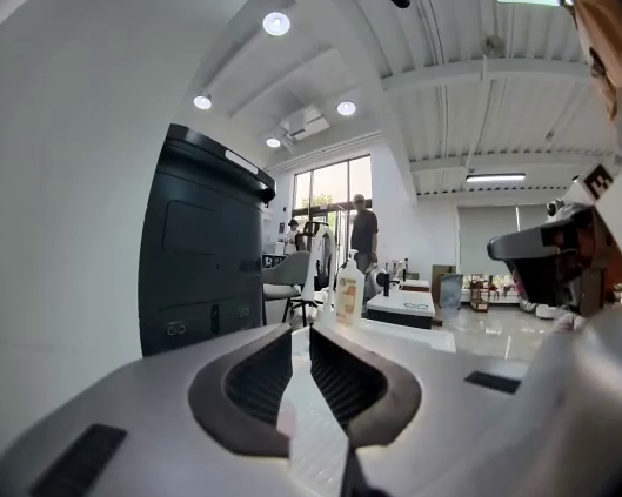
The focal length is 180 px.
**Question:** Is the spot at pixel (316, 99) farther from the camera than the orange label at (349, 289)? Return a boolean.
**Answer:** True

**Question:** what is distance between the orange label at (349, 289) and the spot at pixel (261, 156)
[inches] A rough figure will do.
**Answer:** 273 in

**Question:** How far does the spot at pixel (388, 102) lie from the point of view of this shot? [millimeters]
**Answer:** 1442 mm

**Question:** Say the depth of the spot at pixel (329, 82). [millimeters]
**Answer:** 3422 mm

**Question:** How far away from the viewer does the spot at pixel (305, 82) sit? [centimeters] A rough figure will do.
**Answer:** 348 cm

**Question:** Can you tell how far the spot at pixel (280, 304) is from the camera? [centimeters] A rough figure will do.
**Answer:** 242 cm

